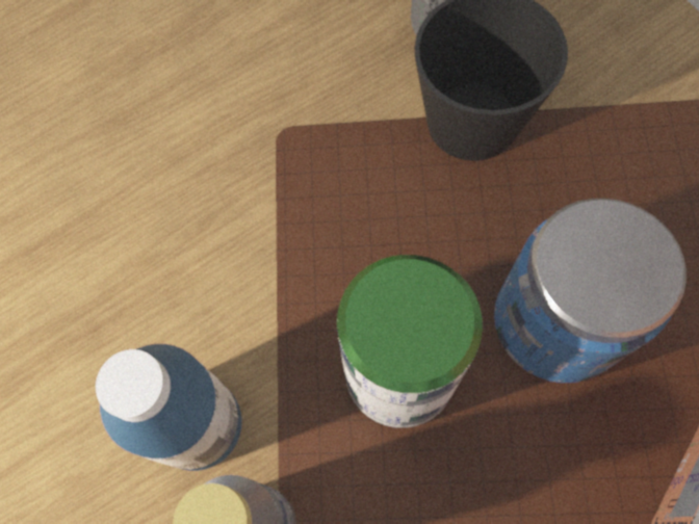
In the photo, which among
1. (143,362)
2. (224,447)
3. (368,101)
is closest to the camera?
(143,362)

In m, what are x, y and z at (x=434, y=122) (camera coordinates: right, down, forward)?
(0.054, -0.089, 0.460)

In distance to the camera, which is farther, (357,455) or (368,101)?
(368,101)

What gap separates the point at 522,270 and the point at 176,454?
0.198m

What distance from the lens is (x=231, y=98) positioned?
1.688 feet

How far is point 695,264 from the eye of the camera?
1.507 ft

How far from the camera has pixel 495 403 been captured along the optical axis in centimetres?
43.3

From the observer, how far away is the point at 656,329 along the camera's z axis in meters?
0.359

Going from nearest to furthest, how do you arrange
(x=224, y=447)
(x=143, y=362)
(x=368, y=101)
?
(x=143, y=362)
(x=224, y=447)
(x=368, y=101)

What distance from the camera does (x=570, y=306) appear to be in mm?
346

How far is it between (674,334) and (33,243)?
418 millimetres

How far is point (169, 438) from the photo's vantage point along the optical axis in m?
0.333

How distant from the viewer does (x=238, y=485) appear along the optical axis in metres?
0.315

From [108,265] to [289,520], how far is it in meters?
0.209

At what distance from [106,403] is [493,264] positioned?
0.259 metres

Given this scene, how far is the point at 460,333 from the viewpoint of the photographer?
323 millimetres

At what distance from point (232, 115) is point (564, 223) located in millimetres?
256

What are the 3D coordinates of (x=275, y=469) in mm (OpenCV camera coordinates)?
(-44, 123, 423)

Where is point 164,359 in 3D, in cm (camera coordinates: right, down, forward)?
(-8.8, 4.7, 33.7)

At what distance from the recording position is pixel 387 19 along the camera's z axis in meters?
0.534

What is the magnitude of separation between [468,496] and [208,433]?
0.157 m

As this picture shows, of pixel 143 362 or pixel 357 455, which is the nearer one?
pixel 143 362
